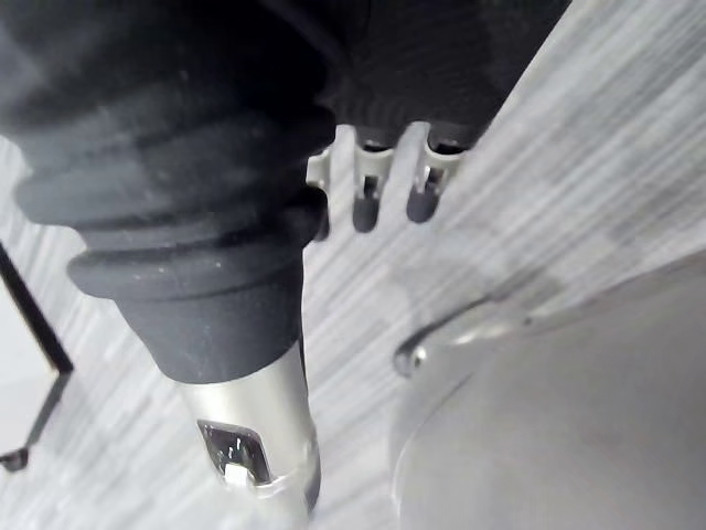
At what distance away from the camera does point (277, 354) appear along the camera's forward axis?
0.071 meters

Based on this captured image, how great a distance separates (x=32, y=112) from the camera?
0.207ft

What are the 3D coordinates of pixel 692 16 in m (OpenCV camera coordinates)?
(0.418, -0.316, 0.382)

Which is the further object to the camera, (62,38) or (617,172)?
(617,172)

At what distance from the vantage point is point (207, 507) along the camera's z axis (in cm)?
80.2

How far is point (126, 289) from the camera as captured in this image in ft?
0.191

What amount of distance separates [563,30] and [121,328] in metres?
1.114

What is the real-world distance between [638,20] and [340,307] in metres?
0.564

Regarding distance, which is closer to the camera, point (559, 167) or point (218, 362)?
point (218, 362)

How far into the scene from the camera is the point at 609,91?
0.425 meters

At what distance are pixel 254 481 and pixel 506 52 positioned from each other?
0.524 feet

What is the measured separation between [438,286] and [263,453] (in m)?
0.444

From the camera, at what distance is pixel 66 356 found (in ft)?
3.528

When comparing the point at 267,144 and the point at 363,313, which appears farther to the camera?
the point at 363,313

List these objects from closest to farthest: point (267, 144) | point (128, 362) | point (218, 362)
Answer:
point (267, 144) < point (218, 362) < point (128, 362)

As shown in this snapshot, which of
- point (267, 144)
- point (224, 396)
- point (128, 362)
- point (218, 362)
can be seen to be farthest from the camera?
point (128, 362)

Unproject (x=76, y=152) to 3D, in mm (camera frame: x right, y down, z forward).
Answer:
(-56, -26, 69)

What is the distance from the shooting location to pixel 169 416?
0.845 m

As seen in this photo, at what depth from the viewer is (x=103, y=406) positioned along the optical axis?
989mm

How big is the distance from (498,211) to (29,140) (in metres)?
0.509

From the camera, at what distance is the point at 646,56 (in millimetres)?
406

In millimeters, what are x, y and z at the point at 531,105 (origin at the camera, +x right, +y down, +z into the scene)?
(255, -237, 461)

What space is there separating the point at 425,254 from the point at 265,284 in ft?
1.615
